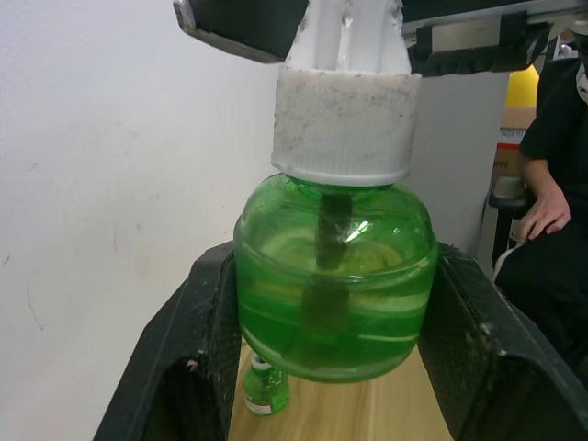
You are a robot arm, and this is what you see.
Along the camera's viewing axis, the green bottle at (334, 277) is 0.064 m out.
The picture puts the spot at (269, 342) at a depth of 0.073 m.
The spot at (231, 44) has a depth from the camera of 0.084 m.
